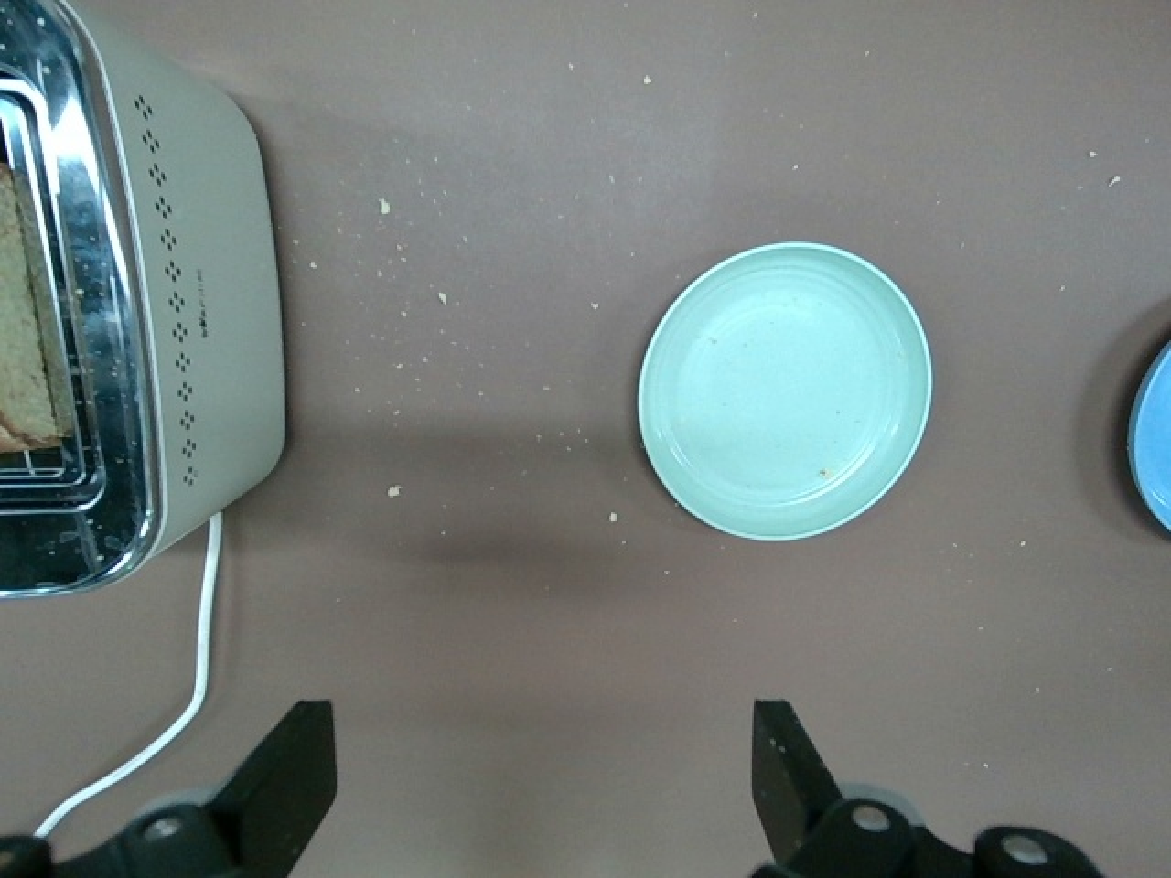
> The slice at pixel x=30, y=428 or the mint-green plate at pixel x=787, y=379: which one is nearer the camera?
slice
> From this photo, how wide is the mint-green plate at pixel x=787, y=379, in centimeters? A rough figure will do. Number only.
20
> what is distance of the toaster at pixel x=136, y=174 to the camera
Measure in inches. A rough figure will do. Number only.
11
